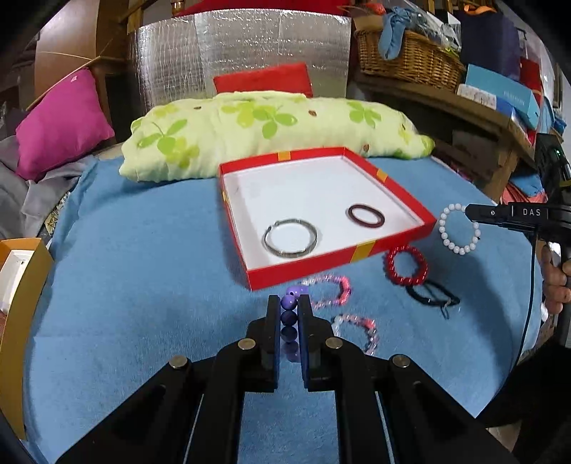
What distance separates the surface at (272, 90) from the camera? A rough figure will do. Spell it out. Thirty inches.
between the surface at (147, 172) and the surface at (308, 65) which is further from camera The surface at (308, 65).
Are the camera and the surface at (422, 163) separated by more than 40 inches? No.
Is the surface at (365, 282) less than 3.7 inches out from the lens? No.
